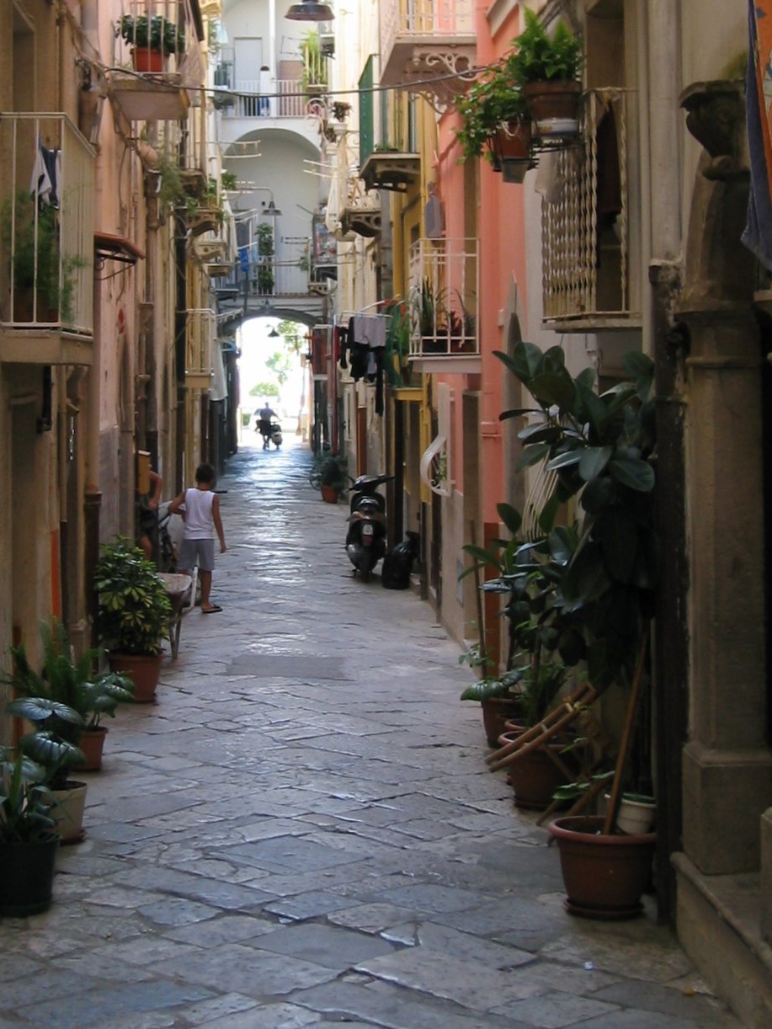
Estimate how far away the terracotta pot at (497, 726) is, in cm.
1065.6
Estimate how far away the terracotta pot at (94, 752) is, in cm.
999.2
